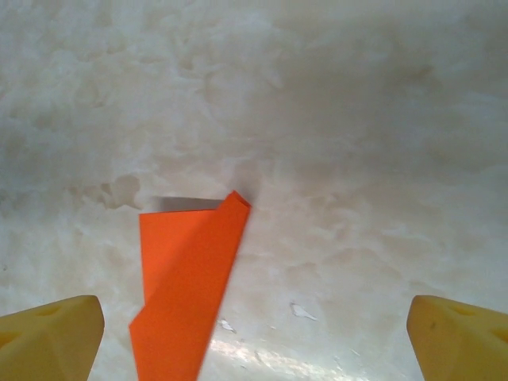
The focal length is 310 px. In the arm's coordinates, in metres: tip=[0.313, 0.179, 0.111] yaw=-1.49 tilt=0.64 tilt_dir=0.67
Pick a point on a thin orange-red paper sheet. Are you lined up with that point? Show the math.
Thin orange-red paper sheet: at (189, 248)
Going straight down, the gripper lands at: (319, 263)
Offset right in the image: about -0.081 m
Offset up in the image: about 0.009 m
Image right, in the arm's axes = (cos(yaw), sin(yaw)) = (cos(-1.49), sin(-1.49)) = (0.081, -0.997)
Image up, in the arm's axes = (-sin(yaw), cos(yaw)) = (0.997, 0.081)
Move = offset right * image right + offset up * image up = -0.081 * (0.081, -0.997) + 0.009 * (0.997, 0.081) = (0.002, 0.081) m
Target = tip + move = (0.313, 0.179) + (0.002, 0.081) = (0.315, 0.260) m
Length of the move = sqrt(0.002^2 + 0.081^2) = 0.081 m
Lined up (within 0.02 m)? 0.081 >= 0.02, so no
